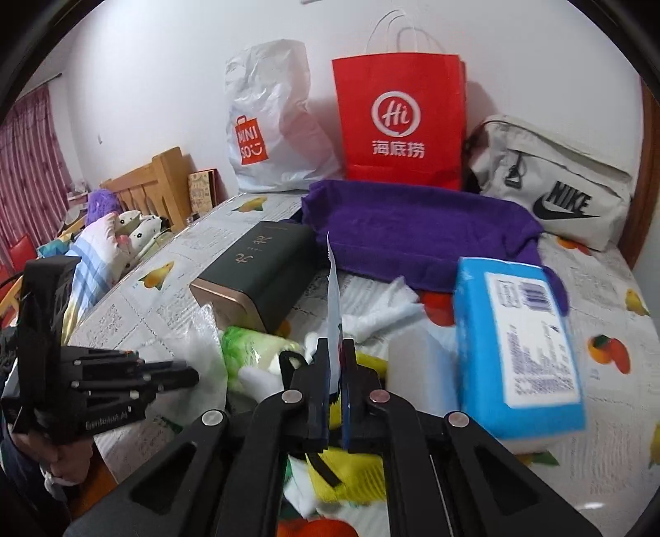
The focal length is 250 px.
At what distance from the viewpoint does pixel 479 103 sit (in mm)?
361

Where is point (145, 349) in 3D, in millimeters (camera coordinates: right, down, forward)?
(-221, 79, 227)

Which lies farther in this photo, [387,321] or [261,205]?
[261,205]

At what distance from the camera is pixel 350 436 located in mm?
67

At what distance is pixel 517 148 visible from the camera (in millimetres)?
293

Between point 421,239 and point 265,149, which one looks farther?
point 265,149

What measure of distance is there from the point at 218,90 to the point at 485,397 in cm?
93.0

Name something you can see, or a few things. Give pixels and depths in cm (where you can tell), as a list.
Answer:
- sachet (334, 306)
- blue tissue pack (520, 343): 13.2 cm
- grey Nike pouch bag (553, 186)
- white Miniso plastic bag (272, 128): 39.3 cm
- red paper bag (400, 120): 36.3 cm

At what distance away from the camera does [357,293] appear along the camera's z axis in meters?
0.271

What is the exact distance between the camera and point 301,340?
0.232m

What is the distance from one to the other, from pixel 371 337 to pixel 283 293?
92mm

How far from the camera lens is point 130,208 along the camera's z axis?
3.830 ft

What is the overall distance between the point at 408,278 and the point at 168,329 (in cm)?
28.0

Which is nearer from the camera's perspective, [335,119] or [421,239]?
[421,239]

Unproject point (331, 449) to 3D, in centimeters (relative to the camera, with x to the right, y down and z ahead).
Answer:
(-0.2, 9.0, 11.4)

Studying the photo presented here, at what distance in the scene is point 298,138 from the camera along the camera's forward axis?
0.421m

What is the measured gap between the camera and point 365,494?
101 mm

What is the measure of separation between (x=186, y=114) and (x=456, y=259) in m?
0.996
